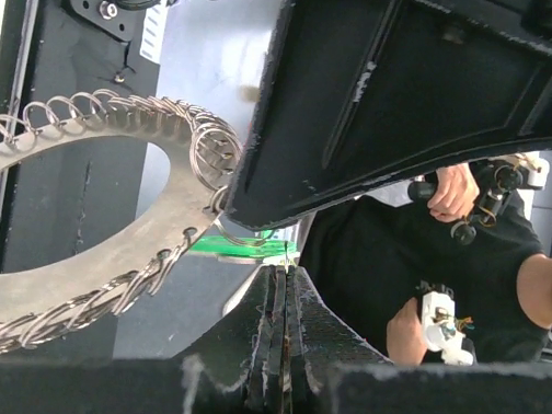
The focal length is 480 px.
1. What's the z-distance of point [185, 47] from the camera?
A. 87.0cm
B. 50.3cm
B
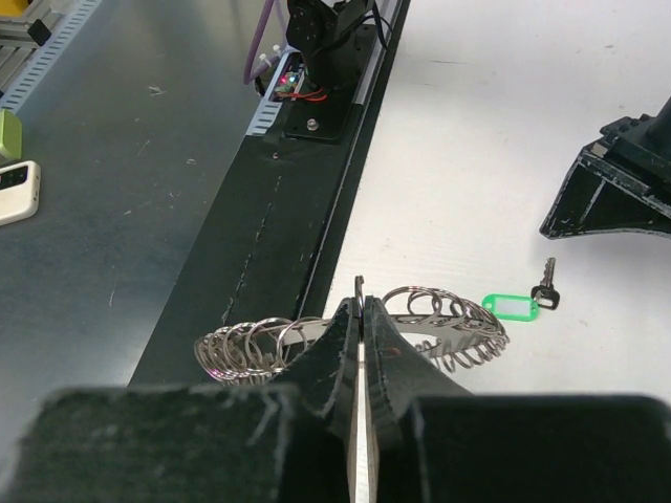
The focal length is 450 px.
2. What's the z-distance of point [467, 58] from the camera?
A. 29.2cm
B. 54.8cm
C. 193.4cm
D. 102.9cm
B
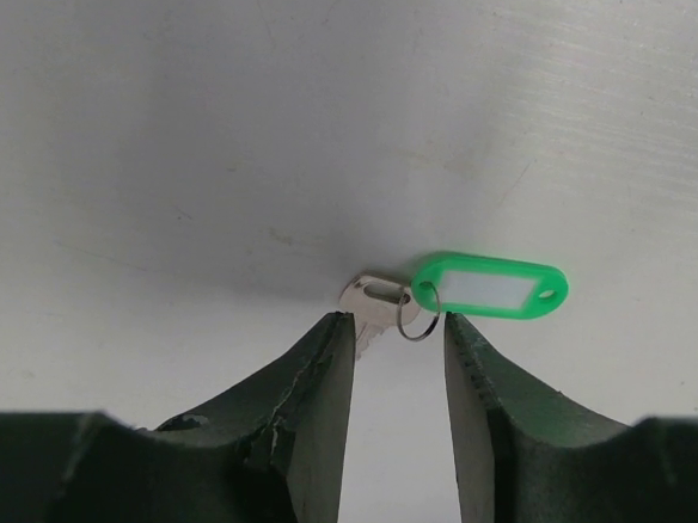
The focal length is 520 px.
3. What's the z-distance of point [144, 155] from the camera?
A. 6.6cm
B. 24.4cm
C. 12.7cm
C
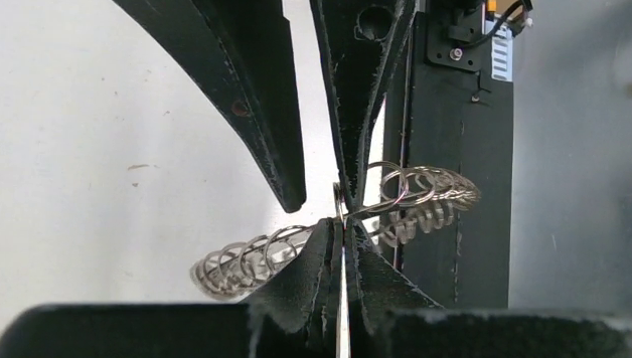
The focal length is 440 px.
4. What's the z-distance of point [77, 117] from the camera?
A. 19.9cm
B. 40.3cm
B
